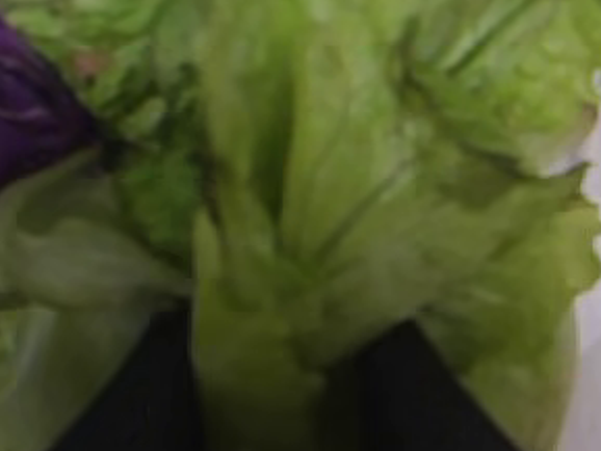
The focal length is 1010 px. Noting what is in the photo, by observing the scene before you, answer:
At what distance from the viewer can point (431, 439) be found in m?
0.09

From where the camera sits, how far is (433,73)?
0.386 feet

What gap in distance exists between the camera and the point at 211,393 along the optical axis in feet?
0.37

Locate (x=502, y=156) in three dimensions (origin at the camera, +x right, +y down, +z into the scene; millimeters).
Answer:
(23, -8, 116)

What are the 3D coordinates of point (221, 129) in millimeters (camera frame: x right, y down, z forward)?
(-9, -10, 109)

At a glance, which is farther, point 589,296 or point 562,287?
point 589,296

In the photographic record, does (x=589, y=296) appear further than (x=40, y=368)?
Yes

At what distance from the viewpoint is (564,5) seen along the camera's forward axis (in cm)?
12.0

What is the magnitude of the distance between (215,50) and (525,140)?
4.3cm

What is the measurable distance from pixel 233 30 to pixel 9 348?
48mm

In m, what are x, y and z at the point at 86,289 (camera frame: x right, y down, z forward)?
(-0.026, 0.008, 0.123)

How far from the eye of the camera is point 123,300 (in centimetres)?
12.2

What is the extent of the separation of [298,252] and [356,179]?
10mm

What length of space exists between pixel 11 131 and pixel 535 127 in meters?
0.07

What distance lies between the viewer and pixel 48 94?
125mm

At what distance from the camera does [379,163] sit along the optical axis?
0.11 meters

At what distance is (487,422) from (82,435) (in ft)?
0.12

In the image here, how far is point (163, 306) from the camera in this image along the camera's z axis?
0.399 ft

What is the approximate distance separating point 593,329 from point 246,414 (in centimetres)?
6.1

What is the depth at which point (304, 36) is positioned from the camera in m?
0.11
